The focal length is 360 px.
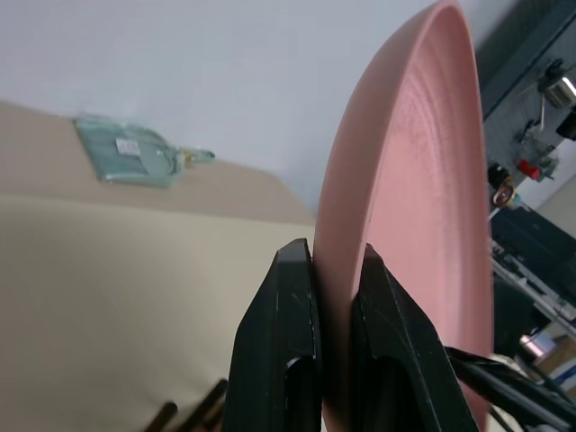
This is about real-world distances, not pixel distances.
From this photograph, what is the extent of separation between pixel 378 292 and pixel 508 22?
3.725ft

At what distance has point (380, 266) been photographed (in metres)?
0.074

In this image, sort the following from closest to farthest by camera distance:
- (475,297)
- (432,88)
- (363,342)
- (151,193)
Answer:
1. (363,342)
2. (432,88)
3. (475,297)
4. (151,193)

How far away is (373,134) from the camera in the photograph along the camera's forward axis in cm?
7.3

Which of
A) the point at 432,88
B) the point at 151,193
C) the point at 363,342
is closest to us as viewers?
the point at 363,342

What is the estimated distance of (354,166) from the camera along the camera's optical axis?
73mm

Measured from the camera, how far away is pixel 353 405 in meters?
0.065

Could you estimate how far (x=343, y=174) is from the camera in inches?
2.95

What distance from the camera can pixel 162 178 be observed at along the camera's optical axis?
50.7 centimetres

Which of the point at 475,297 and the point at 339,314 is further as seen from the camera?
the point at 475,297

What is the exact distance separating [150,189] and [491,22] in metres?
0.916

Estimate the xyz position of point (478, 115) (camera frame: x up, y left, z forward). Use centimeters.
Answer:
(5.7, -10.6, 19.7)

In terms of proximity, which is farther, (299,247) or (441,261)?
(441,261)

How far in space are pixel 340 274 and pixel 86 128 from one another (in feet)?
1.719

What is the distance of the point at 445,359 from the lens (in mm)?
60

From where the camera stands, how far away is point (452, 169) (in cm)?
20.9

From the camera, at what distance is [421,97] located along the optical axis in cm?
16.7

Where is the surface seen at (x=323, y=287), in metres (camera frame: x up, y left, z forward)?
(-0.014, -0.007, 0.072)

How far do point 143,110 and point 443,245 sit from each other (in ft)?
1.658

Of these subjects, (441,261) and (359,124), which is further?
(441,261)

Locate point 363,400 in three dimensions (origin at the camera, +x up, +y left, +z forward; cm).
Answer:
(-3.2, -1.3, 6.1)

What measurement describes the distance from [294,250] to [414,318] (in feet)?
0.093

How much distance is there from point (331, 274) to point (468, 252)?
19.5cm
